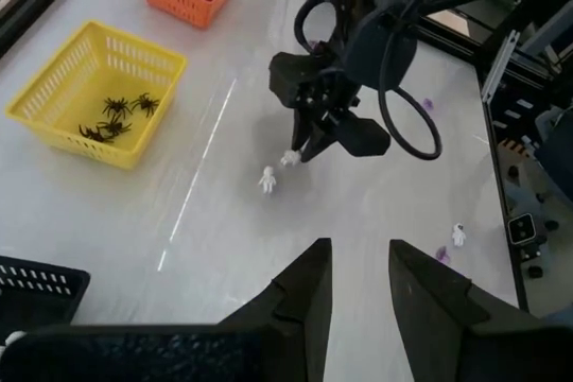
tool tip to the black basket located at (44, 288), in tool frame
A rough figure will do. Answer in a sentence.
The move is 257mm left, 120mm down and 149mm forward.
